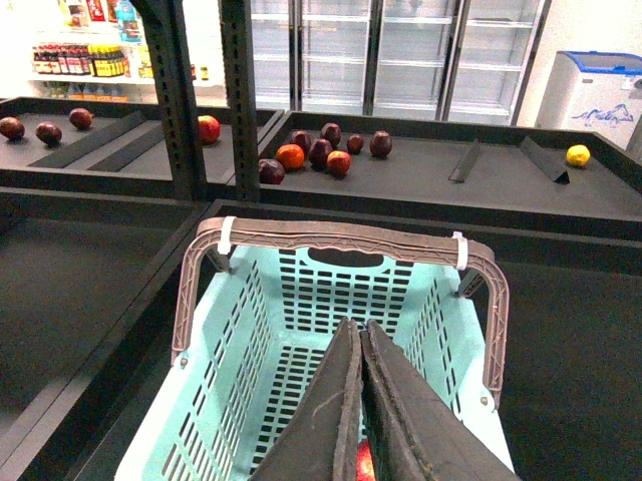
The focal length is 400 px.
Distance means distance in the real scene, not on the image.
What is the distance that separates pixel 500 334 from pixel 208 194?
80.3 centimetres

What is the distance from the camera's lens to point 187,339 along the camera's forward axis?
0.358 meters

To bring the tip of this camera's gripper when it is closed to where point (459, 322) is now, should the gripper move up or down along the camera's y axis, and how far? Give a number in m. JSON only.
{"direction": "down", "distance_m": 0.058}

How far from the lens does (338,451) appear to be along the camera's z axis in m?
0.059

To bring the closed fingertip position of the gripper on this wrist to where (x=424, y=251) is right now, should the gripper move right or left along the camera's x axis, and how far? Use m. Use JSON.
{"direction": "right", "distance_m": 0.080}

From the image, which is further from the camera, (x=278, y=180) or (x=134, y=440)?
(x=278, y=180)

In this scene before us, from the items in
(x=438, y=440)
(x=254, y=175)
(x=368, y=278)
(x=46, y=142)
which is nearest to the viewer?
(x=438, y=440)

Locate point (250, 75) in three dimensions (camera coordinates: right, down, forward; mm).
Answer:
(-138, -335, 785)

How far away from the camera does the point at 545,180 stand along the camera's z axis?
4.057 feet

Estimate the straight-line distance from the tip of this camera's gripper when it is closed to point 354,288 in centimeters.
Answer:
48.1

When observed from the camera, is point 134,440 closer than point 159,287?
Yes

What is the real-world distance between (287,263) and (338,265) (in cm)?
7.4

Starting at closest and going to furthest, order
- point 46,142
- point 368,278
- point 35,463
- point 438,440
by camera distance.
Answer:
1. point 438,440
2. point 35,463
3. point 368,278
4. point 46,142

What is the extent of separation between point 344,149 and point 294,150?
0.842 feet

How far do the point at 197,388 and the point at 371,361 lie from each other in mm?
334

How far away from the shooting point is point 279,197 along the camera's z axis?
3.224ft

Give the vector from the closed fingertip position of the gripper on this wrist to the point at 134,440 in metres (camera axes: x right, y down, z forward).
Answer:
(-0.151, 0.128, 0.201)

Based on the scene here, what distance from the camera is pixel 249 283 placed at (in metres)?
0.523

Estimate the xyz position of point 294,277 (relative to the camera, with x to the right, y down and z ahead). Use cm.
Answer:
(-3.8, 4.6, 58.9)

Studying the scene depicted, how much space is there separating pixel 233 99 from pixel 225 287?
48.9 centimetres

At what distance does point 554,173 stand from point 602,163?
267 millimetres

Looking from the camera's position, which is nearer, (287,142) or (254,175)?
(254,175)

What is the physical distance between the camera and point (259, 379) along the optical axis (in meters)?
0.555

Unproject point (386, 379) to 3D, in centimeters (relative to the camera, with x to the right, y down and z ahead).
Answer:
(1.2, 2.5, 7.4)

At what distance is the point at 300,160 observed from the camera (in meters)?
1.253

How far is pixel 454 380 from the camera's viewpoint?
1.275 feet

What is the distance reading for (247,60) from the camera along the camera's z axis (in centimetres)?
75.3
